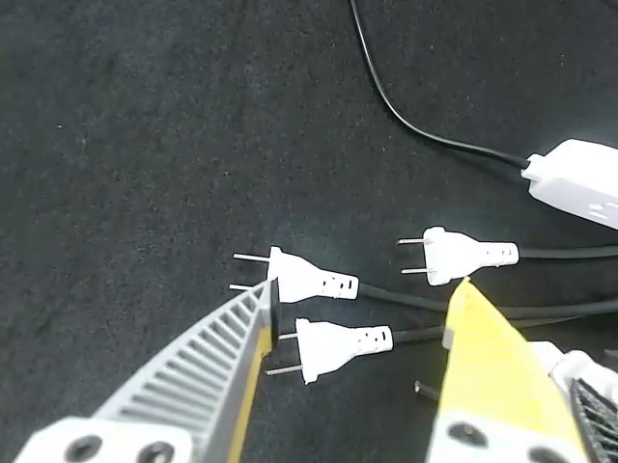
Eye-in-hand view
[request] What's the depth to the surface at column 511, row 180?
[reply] 0.199 m
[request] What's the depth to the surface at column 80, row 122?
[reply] 0.195 m
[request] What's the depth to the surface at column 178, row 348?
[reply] 0.097 m
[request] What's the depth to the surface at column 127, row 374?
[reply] 0.174 m
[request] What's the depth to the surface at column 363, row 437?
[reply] 0.173 m
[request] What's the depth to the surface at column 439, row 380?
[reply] 0.179 m
